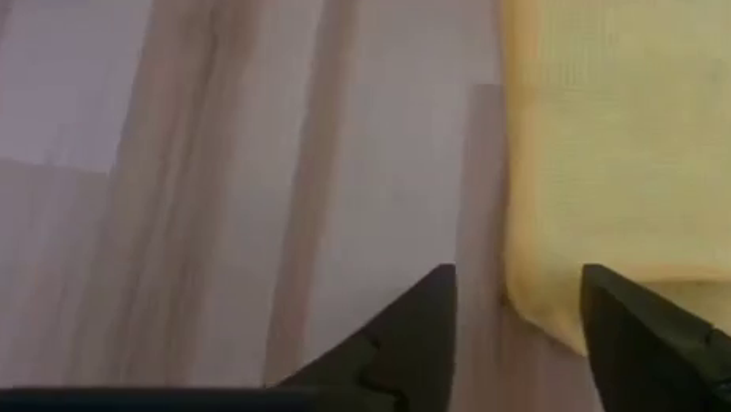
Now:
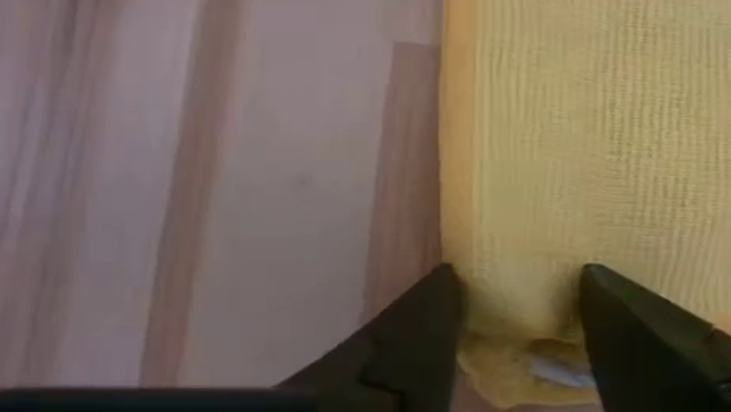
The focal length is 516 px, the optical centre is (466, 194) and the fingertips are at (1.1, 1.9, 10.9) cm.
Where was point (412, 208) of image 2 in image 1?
[493, 210]
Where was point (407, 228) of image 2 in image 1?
[488, 229]
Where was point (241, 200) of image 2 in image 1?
[350, 210]
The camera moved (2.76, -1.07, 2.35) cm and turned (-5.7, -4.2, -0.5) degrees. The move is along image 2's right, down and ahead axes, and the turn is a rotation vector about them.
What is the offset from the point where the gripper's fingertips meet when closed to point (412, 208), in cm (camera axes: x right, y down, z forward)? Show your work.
Match in image 1: (493, 210)
Lens distortion: small
Without the rotation = (493, 210) rotated by (5.7, 4.2, 0.5) degrees = (531, 159)
Parallax in x = 531 − 412 = 119 px
Pixels from centre = 531 − 466 = 65 px
Depth = (focal length × move right − pixels from centre × move ahead) ÷ parallax = (516 × 2.76 − 65 × 2.35) ÷ 119 = (1424.16 − 152.75) ÷ 119 = 1271.41 ÷ 119 = 10.7 cm
Right of the camera = (x − centre x) × depth ÷ focal length = (412 − 466) × 10.7 ÷ 516 = -1.1 cm
Down from the camera = (y − centre y) × depth ÷ focal length = (208 − 194) × 10.7 ÷ 516 = 0.3 cm
From the fingertips = (right, down, depth) − fingertips = (-1.1, 0.3, 10.7) − (1.1, 1.9, 10.9) = (-2.2, -1.6, -0.2) cm
If I closed now, would that point be between the fingertips? maybe
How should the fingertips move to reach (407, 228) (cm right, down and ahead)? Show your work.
Match in image 1: (488, 229)
Lens distortion: small
Without the rotation = (488, 229) rotated by (5.7, 4.2, 0.5) degrees = (526, 178)
Parallax in x = 526 − 407 = 119 px
Pixels from centre = 526 − 466 = 60 px
Depth = (focal length × move right − pixels from centre × move ahead) ÷ parallax = (516 × 2.76 − 60 × 2.35) ÷ 119 = (1424.16 − 141) ÷ 119 = 1283.16 ÷ 119 = 10.8 cm
Right of the camera = (x − centre x) × depth ÷ focal length = (407 − 466) × 10.8 ÷ 516 = -1.2 cm
Down from the camera = (y − centre y) × depth ÷ focal length = (228 − 194) × 10.8 ÷ 516 = 0.7 cm
From the fingertips = (right, down, depth) − fingertips = (-1.2, 0.7, 10.8) − (1.1, 1.9, 10.9) = (-2.3, -1.2, -0.1) cm
If I closed now, would that point be between the fingertips? maybe
